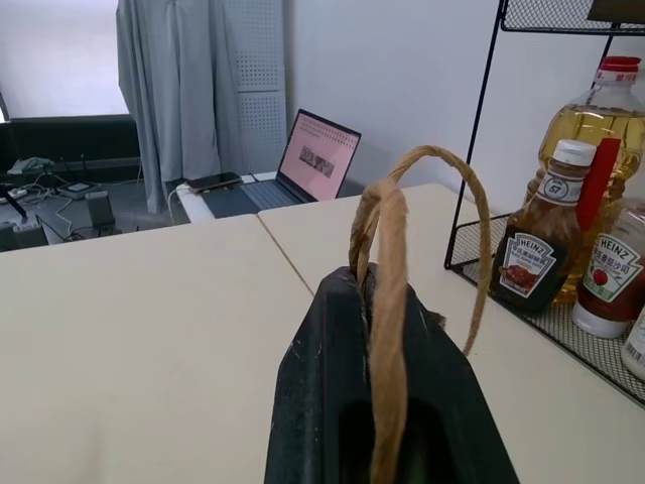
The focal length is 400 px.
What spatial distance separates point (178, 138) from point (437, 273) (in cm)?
106.5

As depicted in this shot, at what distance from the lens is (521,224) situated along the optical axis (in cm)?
44.7

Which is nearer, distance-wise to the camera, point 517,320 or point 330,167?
point 517,320

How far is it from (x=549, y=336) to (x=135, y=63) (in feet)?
4.19

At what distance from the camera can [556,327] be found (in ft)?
1.49

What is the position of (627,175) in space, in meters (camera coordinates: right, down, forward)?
(0.338, -0.069, 0.428)

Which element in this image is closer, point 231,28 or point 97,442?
point 97,442

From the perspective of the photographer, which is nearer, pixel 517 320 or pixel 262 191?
pixel 517 320

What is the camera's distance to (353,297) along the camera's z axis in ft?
0.25

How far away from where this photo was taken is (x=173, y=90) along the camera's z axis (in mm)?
1237

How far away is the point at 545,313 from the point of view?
1.552 ft

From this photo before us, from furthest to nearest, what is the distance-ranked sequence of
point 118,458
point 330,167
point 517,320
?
point 330,167 > point 517,320 > point 118,458

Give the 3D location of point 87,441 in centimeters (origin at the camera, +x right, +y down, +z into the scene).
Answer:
(-18.6, 16.3, 31.8)

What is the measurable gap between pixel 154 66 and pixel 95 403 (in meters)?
1.14

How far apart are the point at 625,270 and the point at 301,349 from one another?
1.487ft

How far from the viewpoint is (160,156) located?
1353mm

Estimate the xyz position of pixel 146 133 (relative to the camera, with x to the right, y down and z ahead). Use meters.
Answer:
(-0.565, -0.354, 1.319)

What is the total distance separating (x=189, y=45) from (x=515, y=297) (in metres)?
1.15

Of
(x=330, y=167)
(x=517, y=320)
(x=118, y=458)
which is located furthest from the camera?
(x=330, y=167)

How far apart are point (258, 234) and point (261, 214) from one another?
77mm

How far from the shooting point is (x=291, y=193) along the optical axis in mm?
1190

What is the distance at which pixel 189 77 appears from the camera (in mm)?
1230

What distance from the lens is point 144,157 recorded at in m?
1.38
